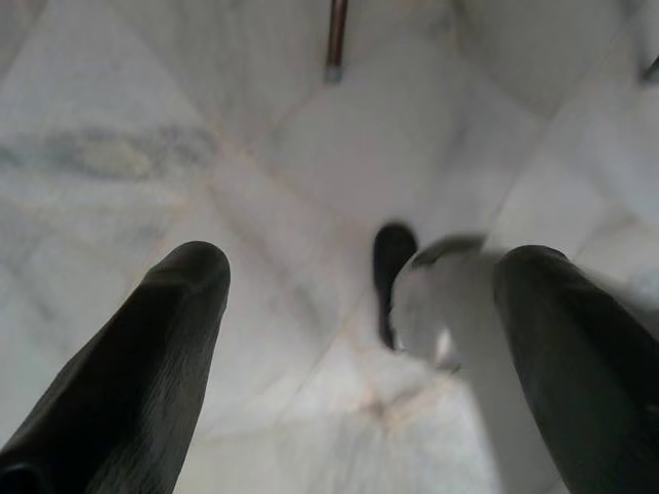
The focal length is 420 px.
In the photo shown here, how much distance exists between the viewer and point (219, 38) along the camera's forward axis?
0.58 metres

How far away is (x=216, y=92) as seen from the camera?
58.3cm

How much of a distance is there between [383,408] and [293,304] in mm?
207

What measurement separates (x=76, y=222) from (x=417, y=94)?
0.52 m

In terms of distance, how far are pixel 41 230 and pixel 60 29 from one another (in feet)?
0.92

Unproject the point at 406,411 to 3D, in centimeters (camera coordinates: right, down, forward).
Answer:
(10.9, 24.6, 63.0)

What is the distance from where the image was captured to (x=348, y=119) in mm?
587

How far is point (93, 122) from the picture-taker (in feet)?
1.93

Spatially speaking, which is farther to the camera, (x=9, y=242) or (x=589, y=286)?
(x=9, y=242)

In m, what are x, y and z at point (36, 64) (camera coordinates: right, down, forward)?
(-0.414, -0.255, 0.582)

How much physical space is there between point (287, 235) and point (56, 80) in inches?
15.30

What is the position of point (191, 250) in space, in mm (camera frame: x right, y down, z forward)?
(-32, 1, 95)

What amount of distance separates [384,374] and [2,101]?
26.34 inches

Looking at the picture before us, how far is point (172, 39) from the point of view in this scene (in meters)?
0.58

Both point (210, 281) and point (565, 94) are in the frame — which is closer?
point (210, 281)

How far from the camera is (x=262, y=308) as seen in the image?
61.5 centimetres

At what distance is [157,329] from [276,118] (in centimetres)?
55.7

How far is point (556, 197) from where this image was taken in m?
0.61

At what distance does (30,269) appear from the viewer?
0.61m

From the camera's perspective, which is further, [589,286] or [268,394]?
[268,394]

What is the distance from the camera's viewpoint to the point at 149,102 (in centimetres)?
58.5
